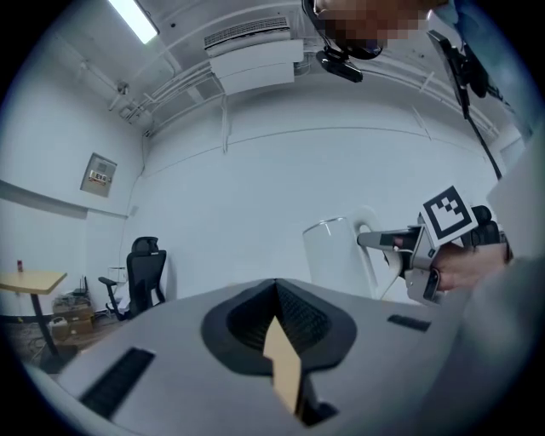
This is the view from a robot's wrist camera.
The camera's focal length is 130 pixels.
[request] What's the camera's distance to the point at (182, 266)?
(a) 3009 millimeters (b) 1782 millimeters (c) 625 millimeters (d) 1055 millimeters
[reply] (d) 1055 millimeters
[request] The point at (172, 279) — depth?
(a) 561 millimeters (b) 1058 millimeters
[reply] (b) 1058 millimeters
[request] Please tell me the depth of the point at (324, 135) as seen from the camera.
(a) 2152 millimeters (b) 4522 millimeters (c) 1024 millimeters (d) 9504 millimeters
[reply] (c) 1024 millimeters
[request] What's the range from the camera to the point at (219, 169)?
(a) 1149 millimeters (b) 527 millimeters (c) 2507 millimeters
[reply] (a) 1149 millimeters
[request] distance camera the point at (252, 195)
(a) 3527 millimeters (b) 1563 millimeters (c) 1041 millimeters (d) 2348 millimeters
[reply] (c) 1041 millimeters
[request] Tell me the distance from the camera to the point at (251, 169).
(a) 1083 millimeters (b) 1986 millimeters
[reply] (a) 1083 millimeters
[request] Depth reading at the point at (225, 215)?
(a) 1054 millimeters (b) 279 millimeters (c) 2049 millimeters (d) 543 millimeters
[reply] (a) 1054 millimeters
